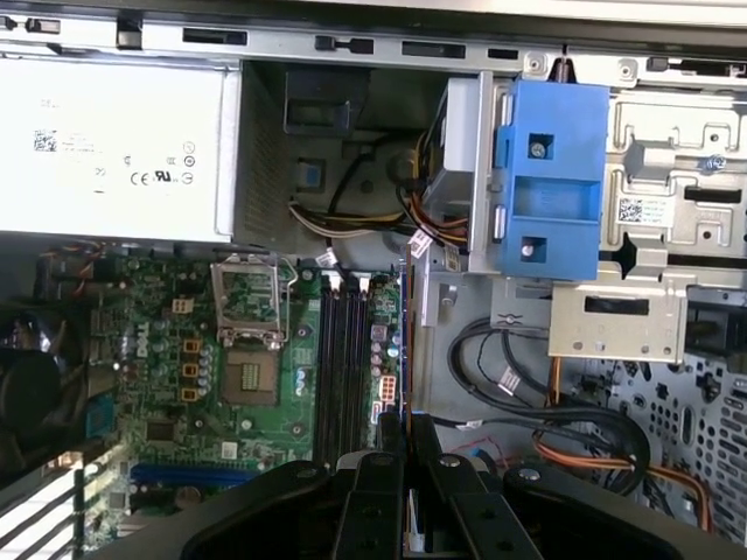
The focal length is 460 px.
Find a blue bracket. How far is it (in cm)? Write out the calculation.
Position in the image: (551, 151)
Edges: (543, 276), (555, 83)
Size in pixels = sqrt((555 - 543)^2 + (276 - 83)^2) = 193 px
True size ≈ 8.1 cm
Depth = focal length * true size / size in pixels = 460 * 8.1 / 193 = 19.3 cm
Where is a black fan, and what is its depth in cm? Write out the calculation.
Position in the image: (42, 341)
Edges: (43, 307), (43, 462)
Size in pixels = 462 - 307 = 155 px
True size ≈ 9.1 cm
Depth = focal length * true size / size in pixels = 460 * 9.1 / 155 = 27.0 cm
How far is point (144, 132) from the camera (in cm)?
20.4
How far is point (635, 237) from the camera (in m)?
0.20
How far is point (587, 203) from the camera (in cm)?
19.7
